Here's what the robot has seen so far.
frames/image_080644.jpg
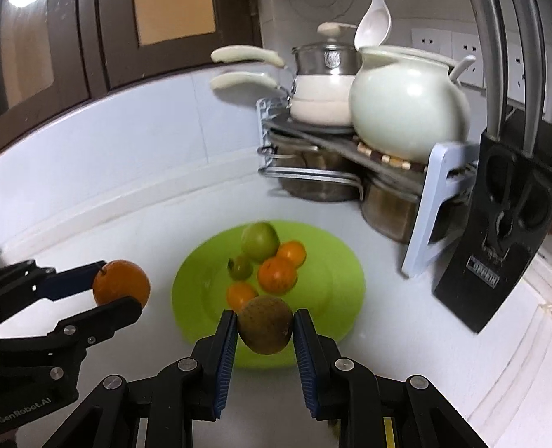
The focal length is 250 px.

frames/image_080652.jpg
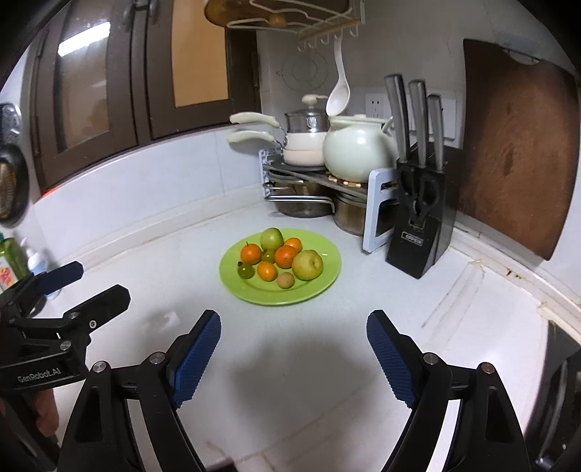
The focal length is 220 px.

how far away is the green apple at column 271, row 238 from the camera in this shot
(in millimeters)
429 millimetres

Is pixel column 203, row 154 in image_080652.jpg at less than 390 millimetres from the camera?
no

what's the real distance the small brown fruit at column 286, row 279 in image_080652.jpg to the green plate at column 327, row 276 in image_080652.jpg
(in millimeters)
70 millimetres

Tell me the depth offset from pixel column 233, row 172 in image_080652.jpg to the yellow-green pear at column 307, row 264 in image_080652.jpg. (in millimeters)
-267 millimetres

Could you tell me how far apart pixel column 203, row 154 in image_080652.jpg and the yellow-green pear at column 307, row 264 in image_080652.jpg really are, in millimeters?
440 millimetres

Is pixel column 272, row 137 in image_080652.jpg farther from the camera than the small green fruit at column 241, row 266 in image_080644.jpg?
yes

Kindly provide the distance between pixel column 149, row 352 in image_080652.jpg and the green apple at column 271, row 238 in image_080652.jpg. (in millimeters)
301 millimetres

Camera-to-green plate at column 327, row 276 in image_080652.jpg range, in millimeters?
367 millimetres

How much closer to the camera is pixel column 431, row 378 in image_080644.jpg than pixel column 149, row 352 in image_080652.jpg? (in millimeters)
80 millimetres

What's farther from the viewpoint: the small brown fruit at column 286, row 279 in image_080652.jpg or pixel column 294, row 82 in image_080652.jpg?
pixel column 294, row 82 in image_080652.jpg

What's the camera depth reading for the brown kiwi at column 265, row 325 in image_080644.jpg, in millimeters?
106 millimetres

